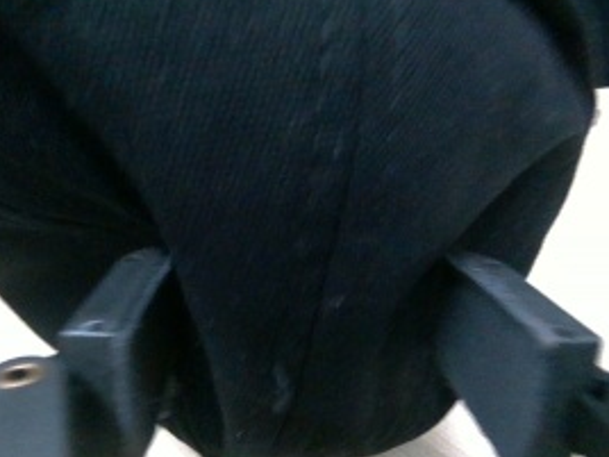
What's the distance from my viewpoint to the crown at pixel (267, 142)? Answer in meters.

0.083 meters.

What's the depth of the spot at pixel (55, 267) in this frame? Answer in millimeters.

94 millimeters.

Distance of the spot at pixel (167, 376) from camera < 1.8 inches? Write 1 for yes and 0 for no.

0

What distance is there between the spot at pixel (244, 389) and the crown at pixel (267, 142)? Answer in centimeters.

5.3 centimeters.

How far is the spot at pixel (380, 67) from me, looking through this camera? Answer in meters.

0.084 meters.

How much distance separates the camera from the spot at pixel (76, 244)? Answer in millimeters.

92 millimeters.

